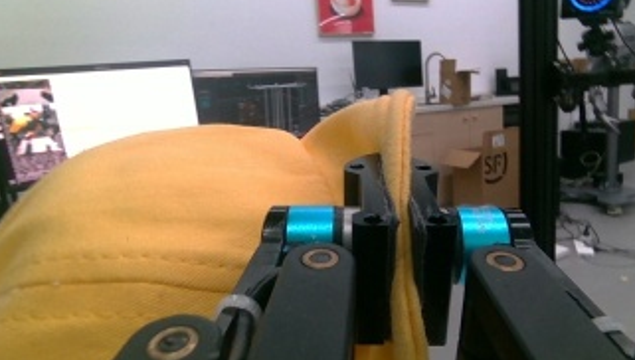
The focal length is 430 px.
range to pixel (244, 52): 3.07 m
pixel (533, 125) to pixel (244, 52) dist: 2.30 m
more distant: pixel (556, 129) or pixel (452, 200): pixel (452, 200)
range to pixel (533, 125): 1.21 m
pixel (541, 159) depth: 1.21 m
